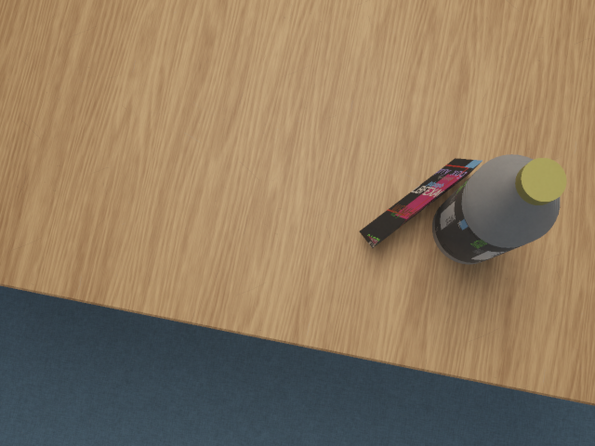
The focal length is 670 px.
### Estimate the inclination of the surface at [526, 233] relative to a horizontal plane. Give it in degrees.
63 deg

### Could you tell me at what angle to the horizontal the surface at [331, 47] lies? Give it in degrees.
0 deg

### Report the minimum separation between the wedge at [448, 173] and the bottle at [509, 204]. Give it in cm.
0.7 cm

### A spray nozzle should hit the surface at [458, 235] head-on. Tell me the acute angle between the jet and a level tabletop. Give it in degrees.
0 deg

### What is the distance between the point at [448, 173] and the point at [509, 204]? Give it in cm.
16.9 cm

